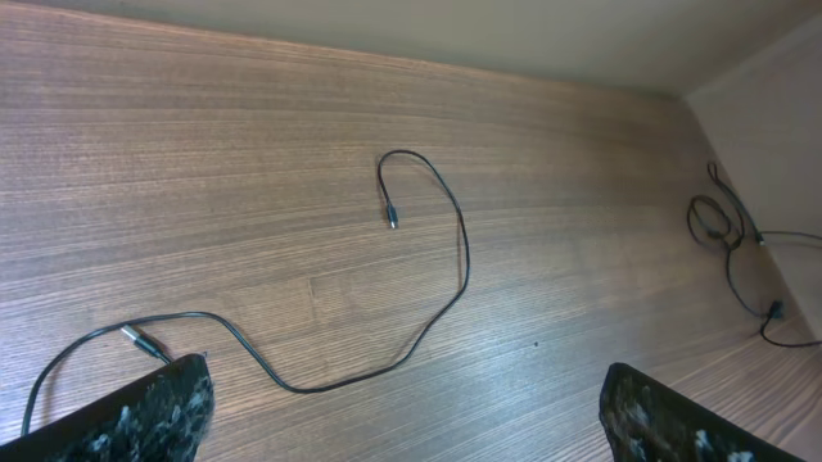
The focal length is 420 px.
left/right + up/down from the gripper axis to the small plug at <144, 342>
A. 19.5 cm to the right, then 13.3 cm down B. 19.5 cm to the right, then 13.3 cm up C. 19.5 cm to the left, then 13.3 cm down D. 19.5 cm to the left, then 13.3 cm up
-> C
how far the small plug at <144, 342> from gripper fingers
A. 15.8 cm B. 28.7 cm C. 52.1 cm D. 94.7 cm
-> B
